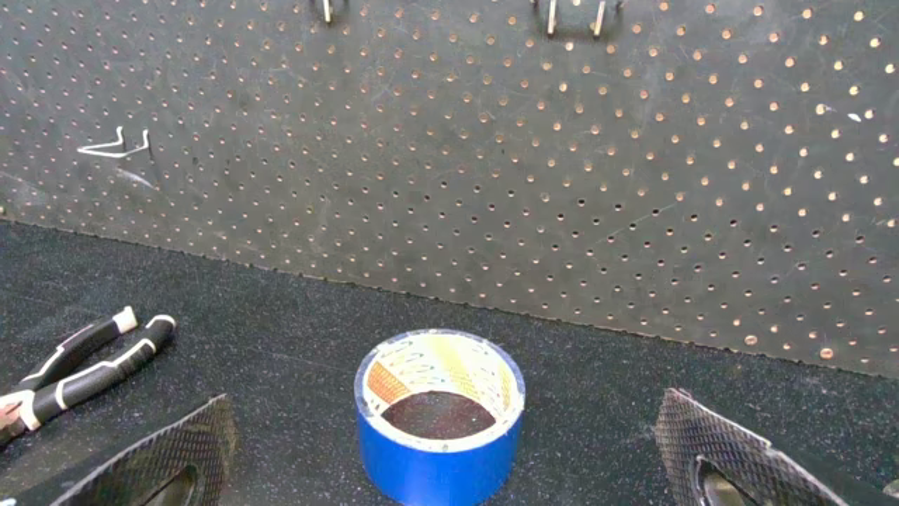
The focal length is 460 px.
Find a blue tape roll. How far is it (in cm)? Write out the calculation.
Position in the image: (429, 471)
Edges: (358, 416), (520, 416)
Size in the image = 520 − 358 = 162 px
Physical size ≈ 8.2 cm
Distance from the camera = focal length × physical size ÷ size in the image = 460 × 8.2 ÷ 162 = 23.3 cm
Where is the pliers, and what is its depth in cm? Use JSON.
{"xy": [48, 391], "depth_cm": 27.6}
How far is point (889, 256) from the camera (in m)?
0.298
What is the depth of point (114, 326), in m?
0.341
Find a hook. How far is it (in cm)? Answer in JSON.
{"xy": [89, 149], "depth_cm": 42.5}
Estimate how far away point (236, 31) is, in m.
0.345
